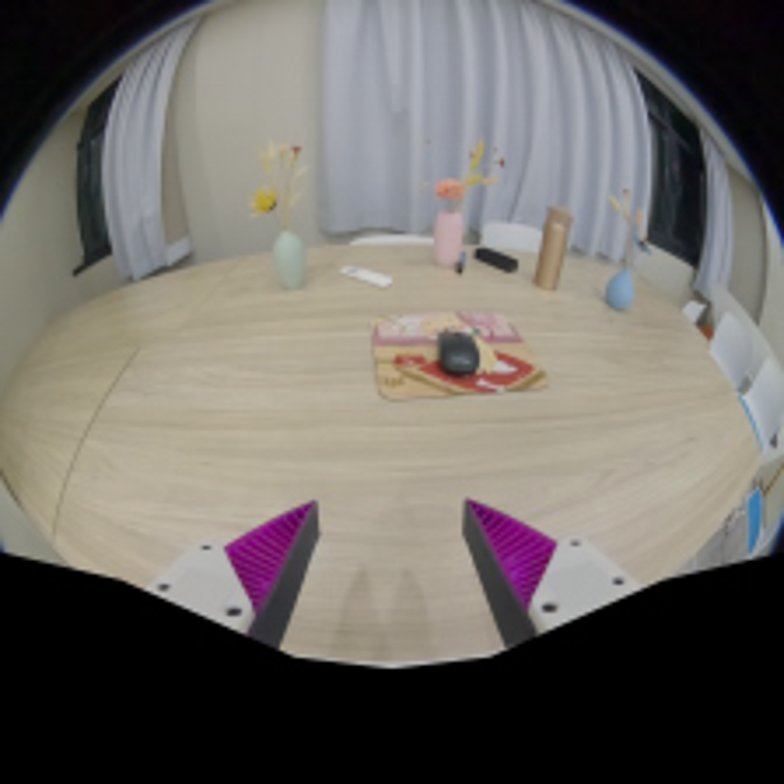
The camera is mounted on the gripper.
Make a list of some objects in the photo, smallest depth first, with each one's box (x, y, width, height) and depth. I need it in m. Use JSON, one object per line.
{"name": "black computer mouse", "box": [438, 332, 42, 42], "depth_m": 0.418}
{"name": "yellow artificial flower", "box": [252, 189, 24, 25], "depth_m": 0.476}
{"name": "colorful mouse pad", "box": [374, 312, 172, 87], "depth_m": 0.477}
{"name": "light green vase", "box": [273, 231, 35, 59], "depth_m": 0.554}
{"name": "pink artificial flower", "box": [434, 178, 32, 22], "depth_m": 0.559}
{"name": "brown cylindrical bottle", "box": [536, 206, 38, 84], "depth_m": 0.562}
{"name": "blue vase", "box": [606, 270, 28, 42], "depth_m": 0.582}
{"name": "pink vase", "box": [434, 210, 32, 60], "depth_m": 0.645}
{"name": "white remote control", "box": [340, 266, 52, 21], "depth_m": 0.646}
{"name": "white chair", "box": [480, 224, 62, 28], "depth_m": 1.172}

